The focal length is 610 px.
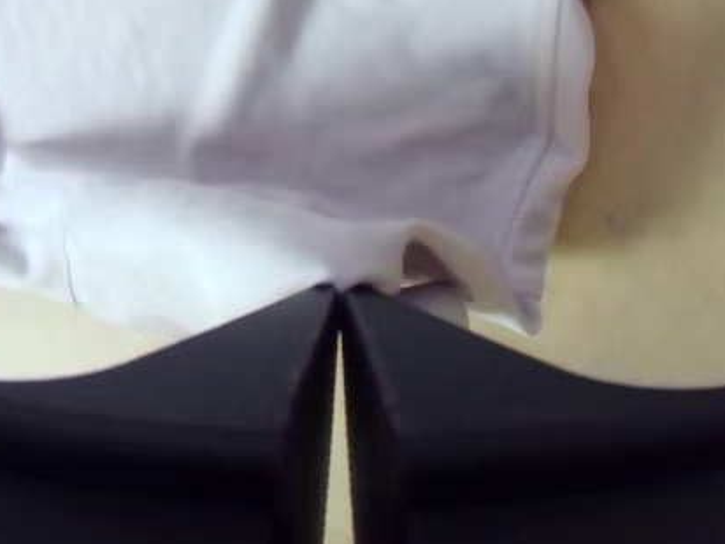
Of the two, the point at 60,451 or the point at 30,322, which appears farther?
the point at 30,322

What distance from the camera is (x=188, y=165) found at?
0.771ft

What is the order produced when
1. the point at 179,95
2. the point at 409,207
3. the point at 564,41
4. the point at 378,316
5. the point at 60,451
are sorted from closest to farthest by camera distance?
1. the point at 60,451
2. the point at 378,316
3. the point at 564,41
4. the point at 409,207
5. the point at 179,95

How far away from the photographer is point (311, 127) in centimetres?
21.3

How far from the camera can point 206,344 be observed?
6.9 cm

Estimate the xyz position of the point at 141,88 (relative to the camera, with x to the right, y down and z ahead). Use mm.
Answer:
(-94, -75, 234)

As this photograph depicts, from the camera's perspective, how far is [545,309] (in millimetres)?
220

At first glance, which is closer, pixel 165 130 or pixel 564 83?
pixel 564 83

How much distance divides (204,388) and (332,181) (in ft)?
0.542

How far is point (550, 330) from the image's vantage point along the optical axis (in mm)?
222

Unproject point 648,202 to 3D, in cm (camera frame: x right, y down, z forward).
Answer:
(10.1, -2.0, 19.5)

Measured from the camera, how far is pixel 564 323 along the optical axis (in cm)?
21.9

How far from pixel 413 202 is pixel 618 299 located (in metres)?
0.085

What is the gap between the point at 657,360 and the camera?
212 millimetres

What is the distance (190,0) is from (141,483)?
0.724ft

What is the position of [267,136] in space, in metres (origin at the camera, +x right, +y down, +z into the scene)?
(-0.036, -0.050, 0.220)

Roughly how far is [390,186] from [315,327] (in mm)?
132

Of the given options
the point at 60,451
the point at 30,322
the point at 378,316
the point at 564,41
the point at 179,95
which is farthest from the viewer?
the point at 30,322

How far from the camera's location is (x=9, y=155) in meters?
0.271

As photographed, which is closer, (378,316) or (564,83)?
(378,316)

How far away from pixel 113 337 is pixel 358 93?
18.2 cm

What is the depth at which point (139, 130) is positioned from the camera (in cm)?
24.0

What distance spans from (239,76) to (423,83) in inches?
2.76
